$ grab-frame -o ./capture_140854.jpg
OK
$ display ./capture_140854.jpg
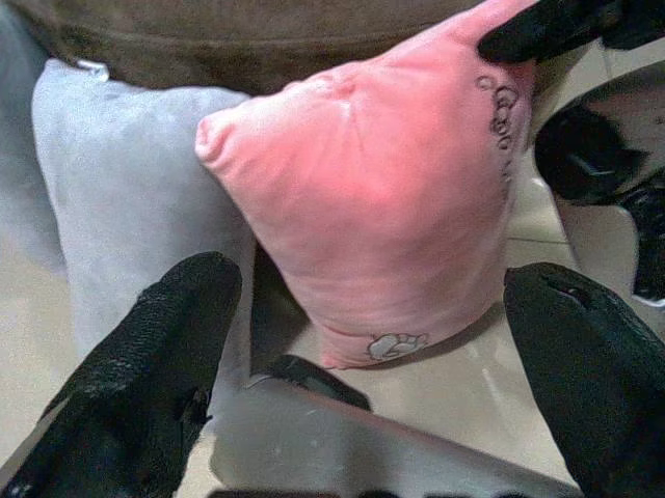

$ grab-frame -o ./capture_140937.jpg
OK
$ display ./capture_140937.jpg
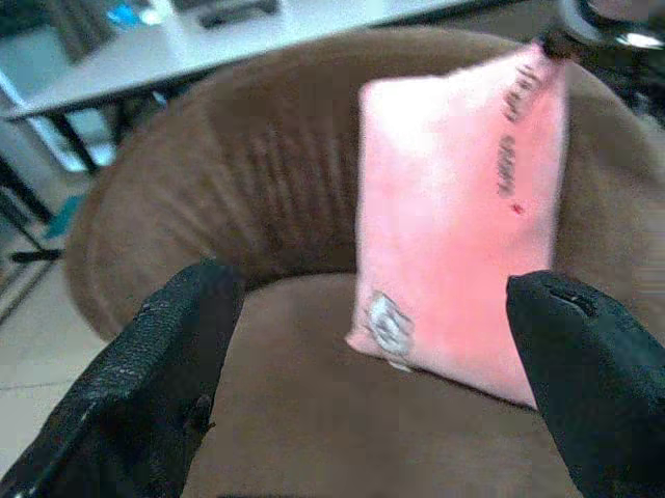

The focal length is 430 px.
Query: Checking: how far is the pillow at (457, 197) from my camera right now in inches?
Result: 18.5 inches
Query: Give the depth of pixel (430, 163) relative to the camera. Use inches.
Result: 19.3 inches
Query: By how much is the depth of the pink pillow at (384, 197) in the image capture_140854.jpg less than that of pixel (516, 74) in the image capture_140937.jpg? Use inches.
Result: 3.9 inches
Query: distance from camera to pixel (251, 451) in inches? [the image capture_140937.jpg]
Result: 21.1 inches
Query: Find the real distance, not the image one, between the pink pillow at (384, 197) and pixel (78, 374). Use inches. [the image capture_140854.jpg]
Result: 11.4 inches
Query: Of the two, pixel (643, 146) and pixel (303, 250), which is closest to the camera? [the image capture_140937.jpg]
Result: pixel (643, 146)
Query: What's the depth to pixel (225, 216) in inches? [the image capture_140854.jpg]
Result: 14.2 inches
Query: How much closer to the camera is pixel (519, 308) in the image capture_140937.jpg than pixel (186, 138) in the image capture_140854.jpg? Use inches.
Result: 9.1 inches
